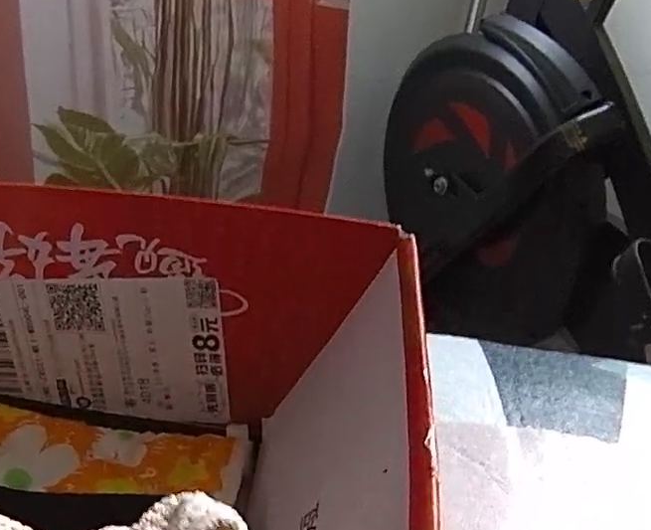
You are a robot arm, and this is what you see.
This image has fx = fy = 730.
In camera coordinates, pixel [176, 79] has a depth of 82.3 centimeters.
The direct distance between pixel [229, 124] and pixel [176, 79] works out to 9.1 centimeters.
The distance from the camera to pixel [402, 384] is 22.7 centimeters.
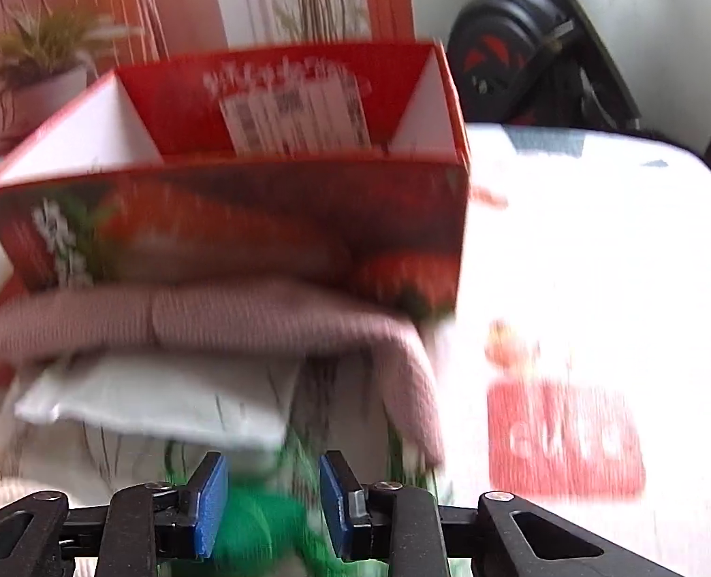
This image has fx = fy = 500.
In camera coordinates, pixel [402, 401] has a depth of 23.0 centimeters.
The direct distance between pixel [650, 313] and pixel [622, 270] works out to 4.8 centimeters.
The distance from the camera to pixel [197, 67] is 42.8 centimeters.
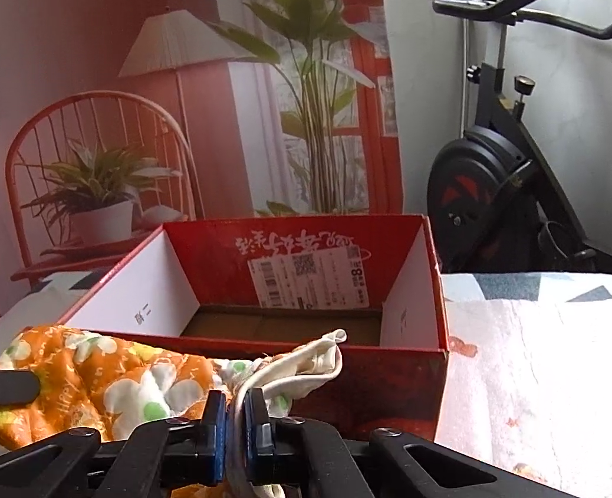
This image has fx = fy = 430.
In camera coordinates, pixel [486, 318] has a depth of 49.5 centimeters.
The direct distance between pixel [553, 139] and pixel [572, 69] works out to 23.6 centimeters.
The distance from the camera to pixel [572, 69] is 101.9 centimeters.
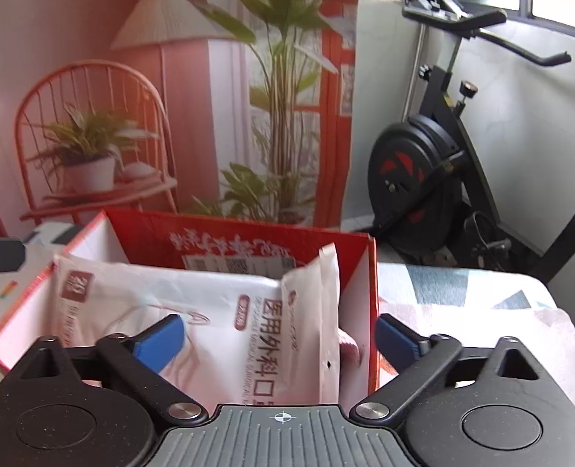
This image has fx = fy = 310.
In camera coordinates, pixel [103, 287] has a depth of 23.5 centimeters.
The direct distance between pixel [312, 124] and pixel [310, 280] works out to 68.4 centimeters.
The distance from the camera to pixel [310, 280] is 23.2 centimeters.
